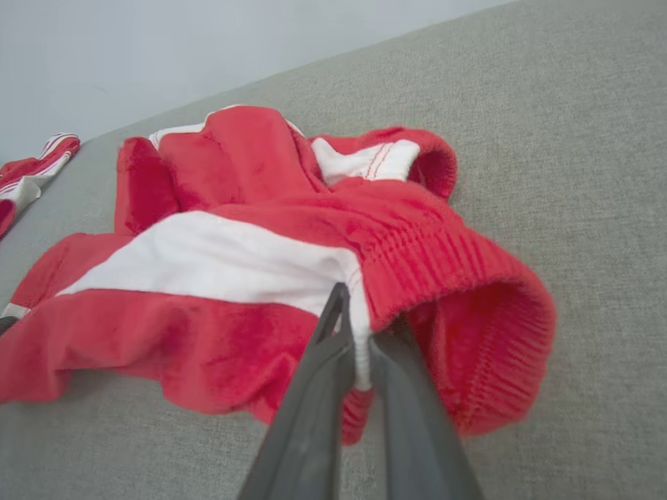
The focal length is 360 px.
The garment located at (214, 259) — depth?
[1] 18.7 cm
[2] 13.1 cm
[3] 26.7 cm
2
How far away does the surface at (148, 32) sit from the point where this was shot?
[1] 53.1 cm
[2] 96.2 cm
1
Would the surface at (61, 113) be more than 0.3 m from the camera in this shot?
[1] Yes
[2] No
1
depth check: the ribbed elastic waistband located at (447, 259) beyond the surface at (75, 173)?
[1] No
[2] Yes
1
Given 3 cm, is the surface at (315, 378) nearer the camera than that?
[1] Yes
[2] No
2
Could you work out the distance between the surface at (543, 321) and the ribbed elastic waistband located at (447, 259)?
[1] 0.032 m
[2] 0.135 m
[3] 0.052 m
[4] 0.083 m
1
